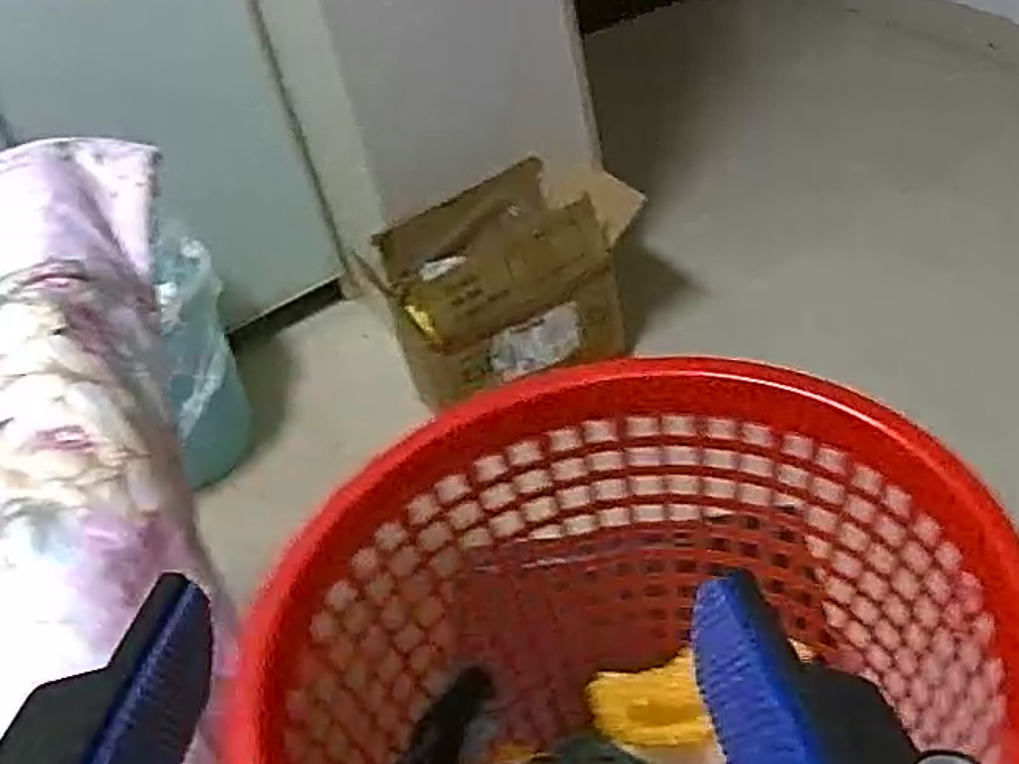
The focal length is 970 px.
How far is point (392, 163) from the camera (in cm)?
116.8
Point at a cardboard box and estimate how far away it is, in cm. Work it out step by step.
Location: (501, 284)
Endpoints: (386, 313), (617, 243)
Size in pixels = √((617 − 386)² + (313 − 243)²) = 241 px
True size ≈ 29.5 cm
Depth = focal length × true size ÷ size in pixels = 970 × 29.5 ÷ 241 = 118.7 cm
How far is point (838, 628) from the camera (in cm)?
29.6
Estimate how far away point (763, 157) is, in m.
1.615
